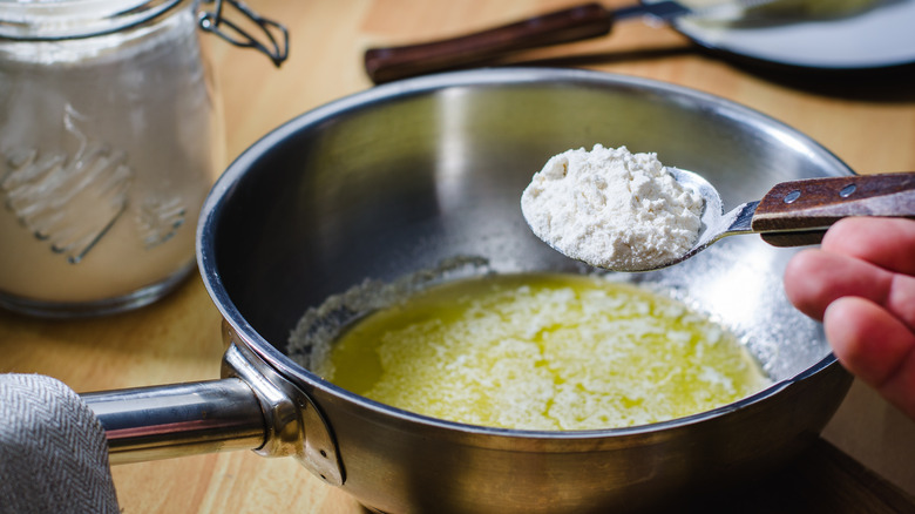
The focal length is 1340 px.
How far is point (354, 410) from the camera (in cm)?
30.5
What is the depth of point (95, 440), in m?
0.31
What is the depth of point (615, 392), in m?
0.39
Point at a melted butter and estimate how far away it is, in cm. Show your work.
Position in the image: (543, 354)
Endpoints: (332, 347), (754, 362)
Apparent size = √((754 - 332)² + (362 - 347)²) = 422 px
Real size ≈ 12.9 cm
Depth = focal length · real size / apparent size = 1340 · 12.9 / 422 = 41.0 cm
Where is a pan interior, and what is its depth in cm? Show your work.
Position in the image: (475, 183)
Endpoints: (226, 197), (841, 174)
Apparent size = √((841 - 226)² + (197 - 174)²) = 615 px
Real size ≈ 20.0 cm
Depth = focal length · real size / apparent size = 1340 · 20.0 / 615 = 43.6 cm
